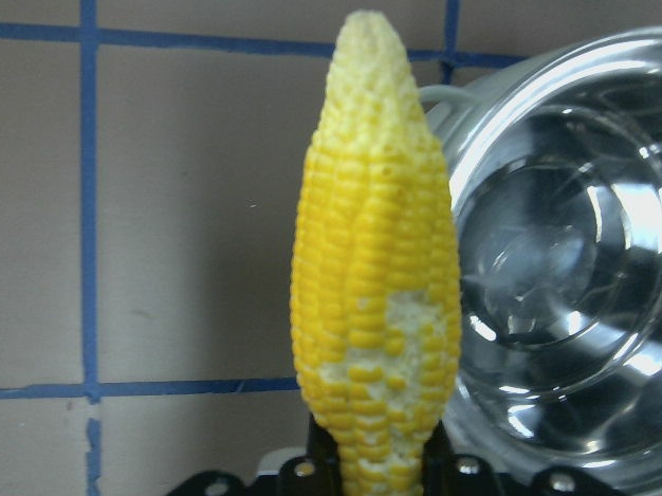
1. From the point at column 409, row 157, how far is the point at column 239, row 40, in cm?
~25.1 cm
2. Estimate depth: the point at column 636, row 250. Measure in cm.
~33.8 cm
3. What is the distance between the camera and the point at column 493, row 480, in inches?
~4.2 in
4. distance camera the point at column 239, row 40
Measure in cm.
~33.0 cm
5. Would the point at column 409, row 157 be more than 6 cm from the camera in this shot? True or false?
true
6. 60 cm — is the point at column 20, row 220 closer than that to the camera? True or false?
true
